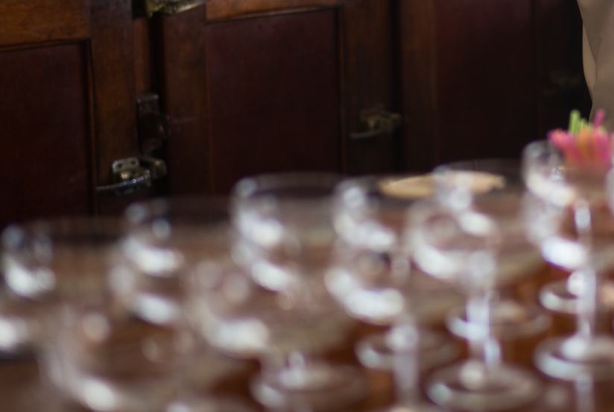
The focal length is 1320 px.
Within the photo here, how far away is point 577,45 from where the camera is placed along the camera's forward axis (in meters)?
3.59

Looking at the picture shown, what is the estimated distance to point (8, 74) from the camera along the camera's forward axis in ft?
8.86

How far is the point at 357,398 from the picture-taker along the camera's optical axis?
3.38ft

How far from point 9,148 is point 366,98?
2.94 feet

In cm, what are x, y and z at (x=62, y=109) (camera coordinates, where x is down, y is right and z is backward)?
(-20, -50, -277)

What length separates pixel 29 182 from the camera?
109 inches

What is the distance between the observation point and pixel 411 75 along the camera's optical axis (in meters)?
3.25

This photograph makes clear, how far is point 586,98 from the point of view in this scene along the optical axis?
366 centimetres

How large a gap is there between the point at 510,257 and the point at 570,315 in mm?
157

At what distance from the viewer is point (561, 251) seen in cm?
111

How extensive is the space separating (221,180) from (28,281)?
197cm

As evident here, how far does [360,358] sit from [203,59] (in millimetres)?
1876

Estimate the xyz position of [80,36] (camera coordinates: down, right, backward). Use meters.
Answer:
(-0.35, -0.46, -2.76)

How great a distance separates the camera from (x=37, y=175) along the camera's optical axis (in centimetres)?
278

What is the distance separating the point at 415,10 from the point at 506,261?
7.35 ft

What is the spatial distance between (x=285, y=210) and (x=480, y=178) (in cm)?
23

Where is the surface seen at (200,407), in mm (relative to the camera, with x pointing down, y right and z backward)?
(151, -79, -1028)

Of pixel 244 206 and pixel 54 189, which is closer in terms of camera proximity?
pixel 244 206

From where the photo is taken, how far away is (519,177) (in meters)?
1.26
